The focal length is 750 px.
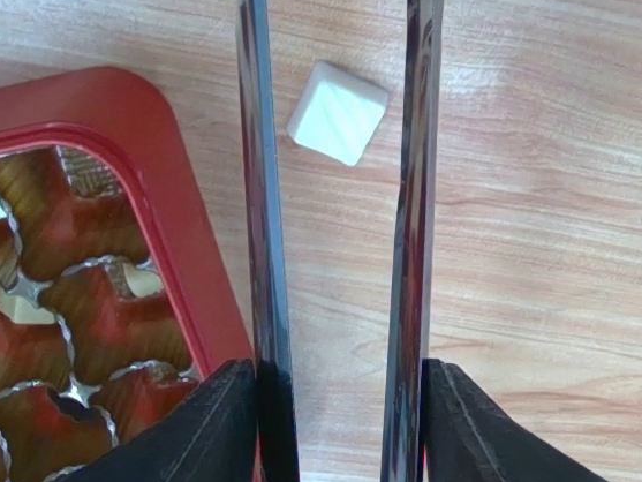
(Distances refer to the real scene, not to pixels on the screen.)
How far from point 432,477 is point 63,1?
0.195m

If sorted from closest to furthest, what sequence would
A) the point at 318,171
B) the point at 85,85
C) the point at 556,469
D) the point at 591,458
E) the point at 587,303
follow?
the point at 556,469, the point at 85,85, the point at 318,171, the point at 587,303, the point at 591,458

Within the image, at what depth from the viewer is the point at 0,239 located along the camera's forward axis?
0.252 metres

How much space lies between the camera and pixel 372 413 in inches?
12.76

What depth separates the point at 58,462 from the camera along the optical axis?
0.918 feet

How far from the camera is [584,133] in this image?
26.2 cm

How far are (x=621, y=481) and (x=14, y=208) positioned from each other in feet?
0.965

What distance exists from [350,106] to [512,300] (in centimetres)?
10.9

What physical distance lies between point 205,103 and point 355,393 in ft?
0.458

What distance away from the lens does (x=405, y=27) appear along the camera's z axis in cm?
24.5

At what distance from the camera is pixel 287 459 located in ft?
0.461

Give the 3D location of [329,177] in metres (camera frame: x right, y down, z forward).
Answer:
(0.003, -0.023, 0.269)

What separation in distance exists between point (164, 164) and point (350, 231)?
3.11 inches

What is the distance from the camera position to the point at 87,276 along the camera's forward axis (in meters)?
0.260

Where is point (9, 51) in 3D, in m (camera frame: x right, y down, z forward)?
(-0.101, -0.061, 0.247)

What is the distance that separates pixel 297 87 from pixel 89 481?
0.615 ft

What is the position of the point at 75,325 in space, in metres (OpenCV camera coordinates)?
(-0.084, 0.029, 0.255)

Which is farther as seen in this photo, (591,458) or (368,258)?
(591,458)

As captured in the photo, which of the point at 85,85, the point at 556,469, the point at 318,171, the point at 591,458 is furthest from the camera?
the point at 591,458

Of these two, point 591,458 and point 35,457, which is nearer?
point 35,457

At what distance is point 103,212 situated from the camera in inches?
10.11

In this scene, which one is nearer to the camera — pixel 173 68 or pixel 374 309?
pixel 173 68

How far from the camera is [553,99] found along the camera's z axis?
0.841 feet
